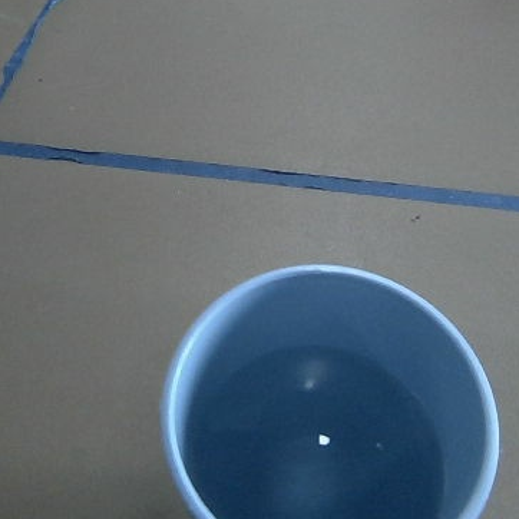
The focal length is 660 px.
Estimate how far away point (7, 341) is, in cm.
27.9
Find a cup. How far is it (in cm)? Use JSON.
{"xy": [333, 435], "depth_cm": 22.5}
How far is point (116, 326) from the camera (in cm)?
28.5
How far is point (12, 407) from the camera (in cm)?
26.0
